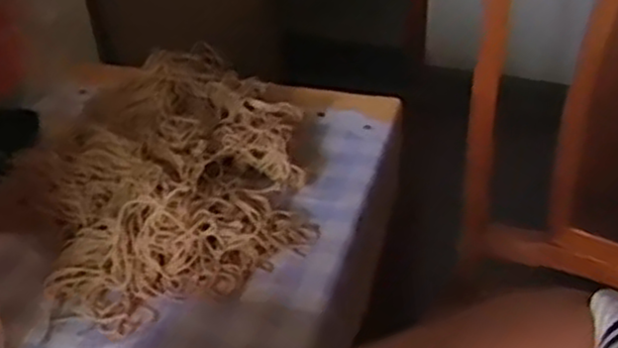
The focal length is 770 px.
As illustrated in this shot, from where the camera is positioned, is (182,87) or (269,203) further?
(182,87)

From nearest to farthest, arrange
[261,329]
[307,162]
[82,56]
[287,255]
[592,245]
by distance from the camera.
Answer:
1. [261,329]
2. [287,255]
3. [307,162]
4. [592,245]
5. [82,56]

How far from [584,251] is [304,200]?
1.507 feet

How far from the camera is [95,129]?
27.88 inches

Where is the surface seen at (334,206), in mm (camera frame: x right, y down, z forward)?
(24, 31, 721)

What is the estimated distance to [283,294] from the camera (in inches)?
25.20

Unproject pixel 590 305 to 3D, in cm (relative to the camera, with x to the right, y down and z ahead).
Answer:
(15.2, 7.1, 40.4)

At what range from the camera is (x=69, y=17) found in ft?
4.066

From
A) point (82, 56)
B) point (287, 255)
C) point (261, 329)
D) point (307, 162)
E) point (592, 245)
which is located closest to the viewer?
point (261, 329)

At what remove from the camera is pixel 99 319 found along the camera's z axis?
0.617m

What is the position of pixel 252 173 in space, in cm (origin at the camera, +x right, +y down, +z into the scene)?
(-5.6, -0.1, 76.2)

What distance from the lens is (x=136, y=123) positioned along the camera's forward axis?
73.5 cm

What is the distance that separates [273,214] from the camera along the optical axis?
2.252 ft

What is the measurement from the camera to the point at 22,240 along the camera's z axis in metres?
0.687

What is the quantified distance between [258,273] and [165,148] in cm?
14.6

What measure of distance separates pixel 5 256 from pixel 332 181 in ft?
0.989

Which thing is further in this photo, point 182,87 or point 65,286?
point 182,87

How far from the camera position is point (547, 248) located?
1.023 m

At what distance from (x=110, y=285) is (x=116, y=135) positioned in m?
0.142

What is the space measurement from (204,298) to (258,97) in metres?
0.253

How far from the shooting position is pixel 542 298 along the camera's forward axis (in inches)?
16.19

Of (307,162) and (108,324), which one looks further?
(307,162)

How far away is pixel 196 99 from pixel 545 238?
1.719ft
